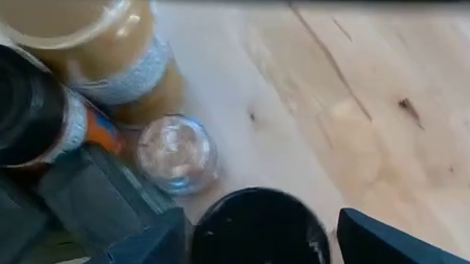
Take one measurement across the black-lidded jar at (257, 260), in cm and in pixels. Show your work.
True span ≈ 4.3 cm
Endpoints: (189, 260), (330, 260)
Span in pixels = 330 - 189 = 141 px
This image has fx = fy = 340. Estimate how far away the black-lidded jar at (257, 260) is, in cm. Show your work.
Depth = focal length · true span / span in pixels = 340 · 4.3 / 141 = 10.4 cm
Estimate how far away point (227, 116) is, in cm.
22.9
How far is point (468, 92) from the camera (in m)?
0.227
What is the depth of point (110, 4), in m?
0.122
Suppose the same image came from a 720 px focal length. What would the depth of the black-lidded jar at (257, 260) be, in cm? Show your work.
Depth = focal length · true span / span in pixels = 720 · 4.3 / 141 = 22.0 cm
